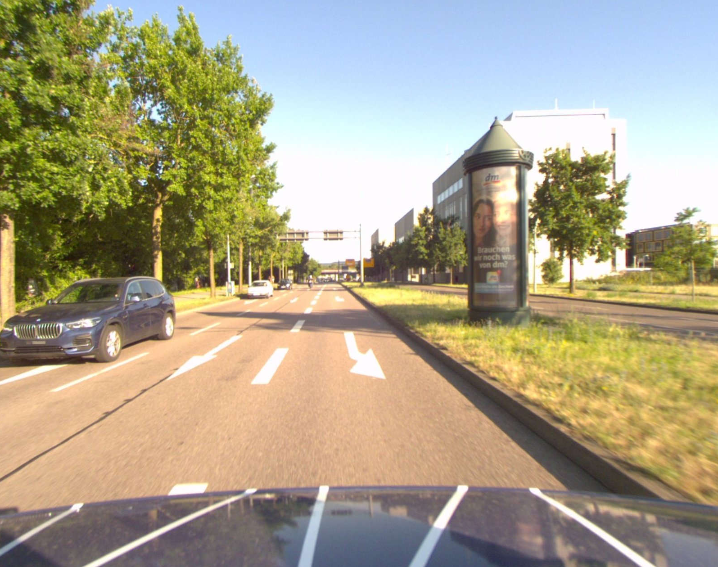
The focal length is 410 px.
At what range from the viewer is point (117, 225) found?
2764 centimetres

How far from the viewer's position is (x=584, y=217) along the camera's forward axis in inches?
1137

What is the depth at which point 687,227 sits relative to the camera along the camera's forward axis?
21.6m

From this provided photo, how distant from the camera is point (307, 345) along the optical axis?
9.97m

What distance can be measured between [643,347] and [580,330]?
202 cm

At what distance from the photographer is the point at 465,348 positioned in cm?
780

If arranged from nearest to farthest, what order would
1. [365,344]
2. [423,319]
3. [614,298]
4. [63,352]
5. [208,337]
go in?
[63,352], [365,344], [208,337], [423,319], [614,298]

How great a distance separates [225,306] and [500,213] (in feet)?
61.4

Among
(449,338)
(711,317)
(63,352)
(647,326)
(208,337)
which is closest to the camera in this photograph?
(63,352)

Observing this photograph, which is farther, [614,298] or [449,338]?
[614,298]

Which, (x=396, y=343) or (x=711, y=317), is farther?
(x=711, y=317)

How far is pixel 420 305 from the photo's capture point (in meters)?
17.3

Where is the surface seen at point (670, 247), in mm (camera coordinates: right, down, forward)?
(15239, -1777, 21723)

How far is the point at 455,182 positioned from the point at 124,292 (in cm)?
7912

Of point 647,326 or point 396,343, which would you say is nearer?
point 396,343

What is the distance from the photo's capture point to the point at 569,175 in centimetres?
2929

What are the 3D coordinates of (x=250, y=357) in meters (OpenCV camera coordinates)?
(-2.37, 1.59, 8.57)

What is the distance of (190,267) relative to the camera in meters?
47.2

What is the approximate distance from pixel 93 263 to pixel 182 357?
2112cm

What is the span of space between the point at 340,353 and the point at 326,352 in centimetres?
41

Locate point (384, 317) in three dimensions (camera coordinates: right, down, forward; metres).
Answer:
(0.83, 1.25, 15.06)

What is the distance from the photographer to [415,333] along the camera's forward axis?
10.4m

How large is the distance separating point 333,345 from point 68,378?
5463 mm
